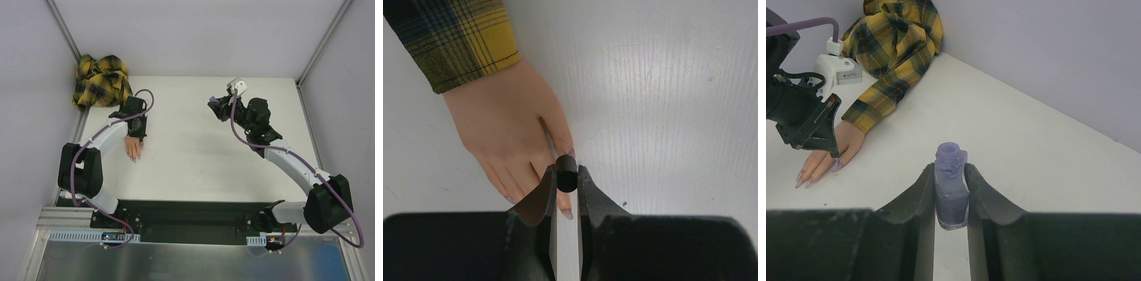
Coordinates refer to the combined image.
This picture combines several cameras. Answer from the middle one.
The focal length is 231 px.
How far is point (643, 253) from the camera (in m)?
0.031
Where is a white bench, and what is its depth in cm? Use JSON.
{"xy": [664, 105], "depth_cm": 19.4}
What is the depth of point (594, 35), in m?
0.176
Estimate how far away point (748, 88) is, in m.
0.186
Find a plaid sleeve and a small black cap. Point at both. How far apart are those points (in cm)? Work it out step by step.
Plaid sleeve: pixel (464, 41), depth ≈ 14.1 cm
Small black cap: pixel (566, 182), depth ≈ 14.1 cm
Offset in the image plane ≈ 10.8 cm
Depth offset = 14.1 - 14.1 = 0.0 cm
Straight-line distance = √(offset in the image plane² + depth offset²) = √(10.8² + 0.0²) = 10.8 cm
